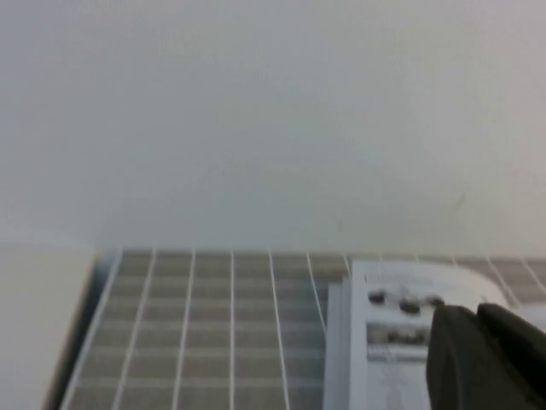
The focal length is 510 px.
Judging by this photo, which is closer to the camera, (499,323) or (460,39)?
(499,323)

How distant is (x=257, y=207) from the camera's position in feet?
2.182

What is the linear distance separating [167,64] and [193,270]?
25.4 centimetres

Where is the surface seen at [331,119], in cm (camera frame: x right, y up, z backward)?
(7.2, 10.8, -60.2)

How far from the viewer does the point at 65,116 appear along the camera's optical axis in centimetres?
57.8

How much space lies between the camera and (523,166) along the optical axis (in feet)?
2.162

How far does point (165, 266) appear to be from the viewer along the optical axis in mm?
657

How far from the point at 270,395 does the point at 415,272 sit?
0.218 meters

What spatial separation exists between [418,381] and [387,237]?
0.284 meters

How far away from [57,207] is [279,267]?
0.288m

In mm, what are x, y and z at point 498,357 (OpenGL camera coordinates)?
(38, -24, -87)

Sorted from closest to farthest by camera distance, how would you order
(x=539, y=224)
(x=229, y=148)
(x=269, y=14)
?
(x=269, y=14) → (x=229, y=148) → (x=539, y=224)

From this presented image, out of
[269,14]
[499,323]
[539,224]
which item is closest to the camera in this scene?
[499,323]

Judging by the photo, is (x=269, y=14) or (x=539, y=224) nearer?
(x=269, y=14)

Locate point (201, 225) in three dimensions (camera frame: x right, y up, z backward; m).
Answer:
(-0.089, -0.018, -0.675)

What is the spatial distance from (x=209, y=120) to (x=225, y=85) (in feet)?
0.148

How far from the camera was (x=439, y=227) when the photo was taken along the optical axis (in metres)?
0.704

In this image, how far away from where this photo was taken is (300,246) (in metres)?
0.705

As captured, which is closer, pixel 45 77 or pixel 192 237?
pixel 45 77

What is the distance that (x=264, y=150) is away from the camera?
24.40 inches

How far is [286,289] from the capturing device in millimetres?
631

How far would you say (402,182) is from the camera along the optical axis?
0.659m

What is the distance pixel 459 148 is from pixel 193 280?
14.40 inches
